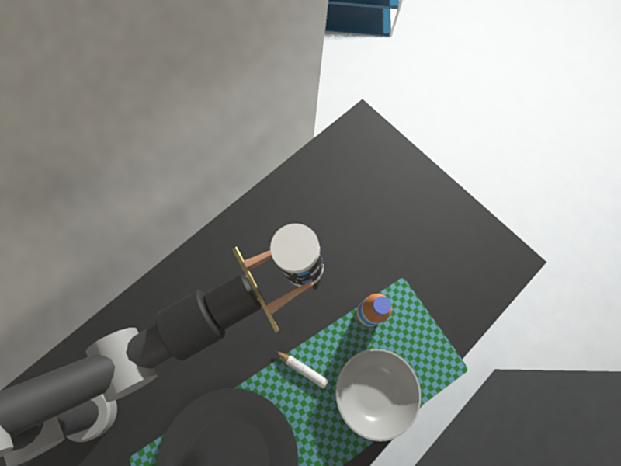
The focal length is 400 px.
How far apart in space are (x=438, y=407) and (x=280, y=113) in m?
1.165

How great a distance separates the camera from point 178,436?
2.280 ft

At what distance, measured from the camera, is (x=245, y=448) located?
70.2 cm

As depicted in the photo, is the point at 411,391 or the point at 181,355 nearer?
the point at 181,355

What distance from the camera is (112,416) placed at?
0.697 meters

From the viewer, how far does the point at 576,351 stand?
1.531 metres

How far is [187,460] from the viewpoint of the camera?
691mm

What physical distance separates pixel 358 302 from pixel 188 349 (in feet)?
1.274

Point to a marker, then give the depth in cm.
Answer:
[303,370], 73.6 cm

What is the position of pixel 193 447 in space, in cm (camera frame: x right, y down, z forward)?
(-20.6, 37.8, 69.8)

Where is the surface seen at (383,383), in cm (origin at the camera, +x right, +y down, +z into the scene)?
(13.8, 28.3, 74.8)

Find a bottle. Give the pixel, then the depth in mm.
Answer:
[373, 310], 682 mm

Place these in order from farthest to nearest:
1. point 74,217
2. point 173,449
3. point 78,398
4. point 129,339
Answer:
point 74,217 > point 173,449 > point 129,339 > point 78,398

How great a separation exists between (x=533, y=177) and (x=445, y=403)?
105.0 cm

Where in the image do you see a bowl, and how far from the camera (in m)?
[378,394], 0.741 m

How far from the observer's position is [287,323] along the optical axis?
0.779 m

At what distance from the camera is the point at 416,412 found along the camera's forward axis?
2.291 ft

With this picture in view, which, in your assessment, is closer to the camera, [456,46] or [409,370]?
[409,370]

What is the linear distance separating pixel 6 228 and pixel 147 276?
24.3 centimetres

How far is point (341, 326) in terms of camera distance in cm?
78.1
